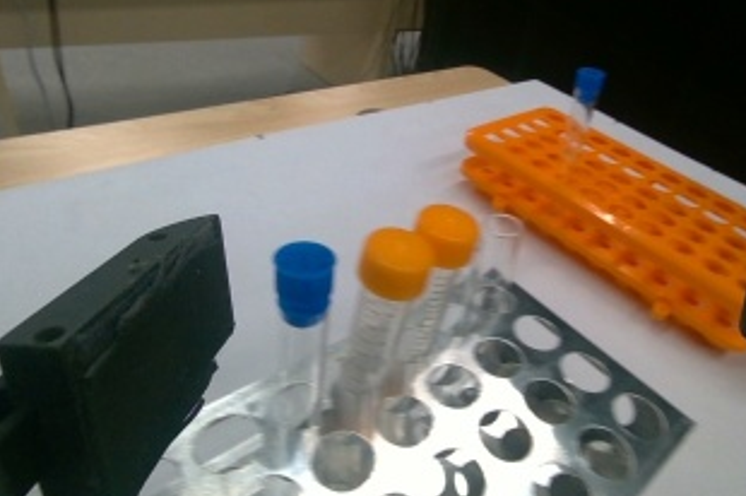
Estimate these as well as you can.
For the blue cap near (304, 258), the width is 1.4 centimetres.
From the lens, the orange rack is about 34.6 centimetres away.
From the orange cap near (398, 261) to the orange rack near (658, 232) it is 25.7 centimetres.
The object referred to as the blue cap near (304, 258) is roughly 2.3 centimetres long.
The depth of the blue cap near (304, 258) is 13.7 centimetres.
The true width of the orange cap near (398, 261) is 1.9 centimetres.
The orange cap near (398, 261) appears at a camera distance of 14.4 centimetres.
